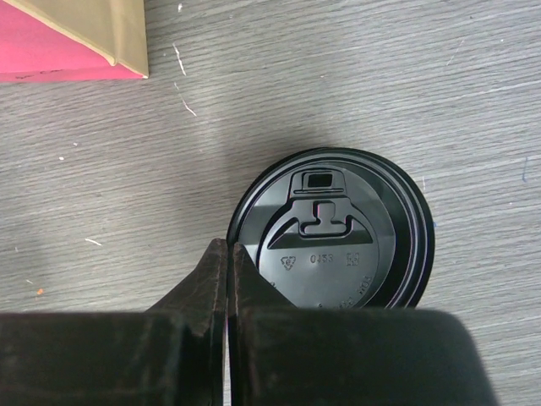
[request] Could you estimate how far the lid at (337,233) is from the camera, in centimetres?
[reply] Its depth is about 16.6 cm.
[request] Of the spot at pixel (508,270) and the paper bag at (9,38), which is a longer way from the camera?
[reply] The spot at pixel (508,270) is more distant.
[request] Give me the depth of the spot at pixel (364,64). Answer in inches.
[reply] Looks like 7.7 in.
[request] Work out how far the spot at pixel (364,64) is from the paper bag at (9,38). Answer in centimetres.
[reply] Roughly 16.0 cm in a straight line.
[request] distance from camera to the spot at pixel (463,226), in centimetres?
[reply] It's roughly 21.8 cm from the lens.
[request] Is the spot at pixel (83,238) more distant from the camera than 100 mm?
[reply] Yep.
